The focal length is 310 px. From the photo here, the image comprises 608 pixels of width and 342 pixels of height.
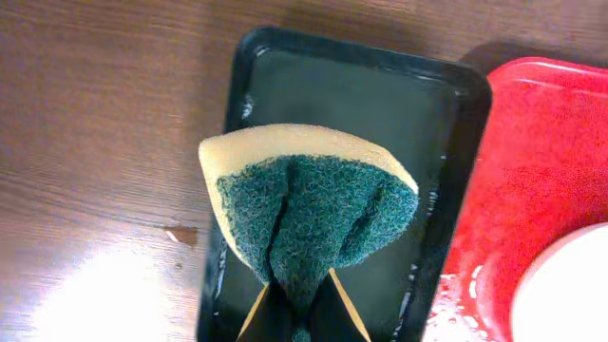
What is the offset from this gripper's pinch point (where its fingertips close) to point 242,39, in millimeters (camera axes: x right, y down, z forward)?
(-42, -124, 114)

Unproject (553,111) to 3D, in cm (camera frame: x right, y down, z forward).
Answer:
(21.1, -5.1, 25.9)

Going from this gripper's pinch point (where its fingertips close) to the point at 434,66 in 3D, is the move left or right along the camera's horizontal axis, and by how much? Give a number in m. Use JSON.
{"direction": "right", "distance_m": 0.097}

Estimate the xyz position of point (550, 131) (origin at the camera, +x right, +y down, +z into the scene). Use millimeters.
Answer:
(211, -35, 262)

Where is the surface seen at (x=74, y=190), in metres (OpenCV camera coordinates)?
(-0.207, 0.017, 0.274)

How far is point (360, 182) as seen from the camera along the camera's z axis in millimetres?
80

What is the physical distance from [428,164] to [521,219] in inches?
4.03

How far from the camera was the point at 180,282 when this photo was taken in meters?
0.289

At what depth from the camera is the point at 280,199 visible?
0.260ft

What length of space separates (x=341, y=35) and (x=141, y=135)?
19.0cm

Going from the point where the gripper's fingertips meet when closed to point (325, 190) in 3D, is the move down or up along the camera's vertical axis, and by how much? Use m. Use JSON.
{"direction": "up", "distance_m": 0.029}

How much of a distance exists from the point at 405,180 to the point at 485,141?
0.726 ft

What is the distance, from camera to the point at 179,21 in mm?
249

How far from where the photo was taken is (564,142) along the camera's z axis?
0.264 m

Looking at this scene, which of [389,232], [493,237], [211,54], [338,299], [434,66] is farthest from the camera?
[493,237]

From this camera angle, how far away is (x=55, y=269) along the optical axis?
0.287m

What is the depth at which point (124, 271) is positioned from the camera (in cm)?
28.8

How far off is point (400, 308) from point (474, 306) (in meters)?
0.073

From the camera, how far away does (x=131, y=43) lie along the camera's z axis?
0.252 m

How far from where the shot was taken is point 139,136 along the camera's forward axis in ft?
0.870

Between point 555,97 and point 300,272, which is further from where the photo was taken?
point 555,97

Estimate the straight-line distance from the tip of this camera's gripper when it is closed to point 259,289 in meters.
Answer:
0.210

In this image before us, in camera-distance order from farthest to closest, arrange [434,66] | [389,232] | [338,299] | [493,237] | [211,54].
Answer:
[493,237], [211,54], [434,66], [389,232], [338,299]

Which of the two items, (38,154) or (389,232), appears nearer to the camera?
(389,232)

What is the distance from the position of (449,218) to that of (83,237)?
32.3 centimetres

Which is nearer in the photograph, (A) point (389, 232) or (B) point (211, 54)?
(A) point (389, 232)

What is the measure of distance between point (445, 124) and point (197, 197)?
224 millimetres
